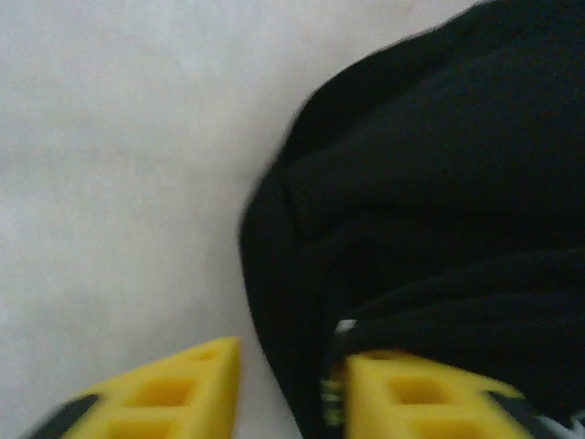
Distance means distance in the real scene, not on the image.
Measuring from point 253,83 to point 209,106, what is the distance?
36 mm

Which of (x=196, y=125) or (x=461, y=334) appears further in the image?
(x=196, y=125)

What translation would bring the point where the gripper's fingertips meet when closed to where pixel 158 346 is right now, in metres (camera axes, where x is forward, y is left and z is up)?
(0.064, 0.057, -0.020)

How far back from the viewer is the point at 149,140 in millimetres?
177

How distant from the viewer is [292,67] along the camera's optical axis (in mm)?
237

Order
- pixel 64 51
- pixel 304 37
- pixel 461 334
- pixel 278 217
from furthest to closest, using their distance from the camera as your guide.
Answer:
pixel 304 37
pixel 64 51
pixel 278 217
pixel 461 334

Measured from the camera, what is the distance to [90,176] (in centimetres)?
15.9

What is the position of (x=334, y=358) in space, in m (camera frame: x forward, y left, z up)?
(0.082, -0.011, -0.031)

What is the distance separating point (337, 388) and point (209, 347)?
0.031 meters

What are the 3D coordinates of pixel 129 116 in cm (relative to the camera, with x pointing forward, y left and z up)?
(17.4, 7.7, 5.1)

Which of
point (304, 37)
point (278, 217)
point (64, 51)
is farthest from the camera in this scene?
point (304, 37)

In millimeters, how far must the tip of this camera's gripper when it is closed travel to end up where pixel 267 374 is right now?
96

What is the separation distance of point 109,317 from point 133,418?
10.5 centimetres

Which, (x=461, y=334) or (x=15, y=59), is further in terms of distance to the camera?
(x=15, y=59)

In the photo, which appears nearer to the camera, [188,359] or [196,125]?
[188,359]

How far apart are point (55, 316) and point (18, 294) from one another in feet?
0.051

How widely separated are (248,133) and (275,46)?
0.233 feet

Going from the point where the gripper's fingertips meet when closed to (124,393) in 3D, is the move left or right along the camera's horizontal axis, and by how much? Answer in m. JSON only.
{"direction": "left", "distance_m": 0.030}

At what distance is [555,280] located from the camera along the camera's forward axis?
0.069m

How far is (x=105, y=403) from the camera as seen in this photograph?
6.1 centimetres

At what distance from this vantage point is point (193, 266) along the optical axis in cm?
17.3

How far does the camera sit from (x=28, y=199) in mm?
145

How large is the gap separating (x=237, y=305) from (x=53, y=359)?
0.079 m

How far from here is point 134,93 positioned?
0.178 m

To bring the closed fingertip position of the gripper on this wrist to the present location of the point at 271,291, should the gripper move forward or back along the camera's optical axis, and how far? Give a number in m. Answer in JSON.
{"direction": "forward", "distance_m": 0.050}

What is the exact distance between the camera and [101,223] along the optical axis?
15.7 centimetres

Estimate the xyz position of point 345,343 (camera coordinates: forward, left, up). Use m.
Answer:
(0.084, -0.014, -0.029)
